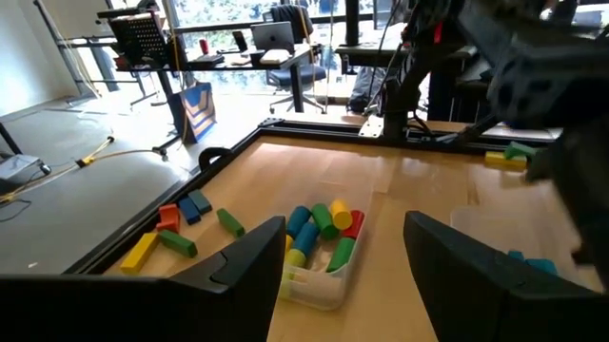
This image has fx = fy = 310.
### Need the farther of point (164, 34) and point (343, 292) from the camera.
Point (164, 34), by depth.

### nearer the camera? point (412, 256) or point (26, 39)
Point (412, 256) is nearer.

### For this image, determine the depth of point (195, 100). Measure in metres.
Looks like 3.051 m.

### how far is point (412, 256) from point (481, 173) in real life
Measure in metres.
Around 0.618 m.

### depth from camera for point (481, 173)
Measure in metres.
The depth is 0.624 m.

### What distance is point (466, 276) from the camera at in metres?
It's about 0.069 m away.

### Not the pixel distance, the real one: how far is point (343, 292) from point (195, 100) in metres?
About 3.028 m, straight-line.

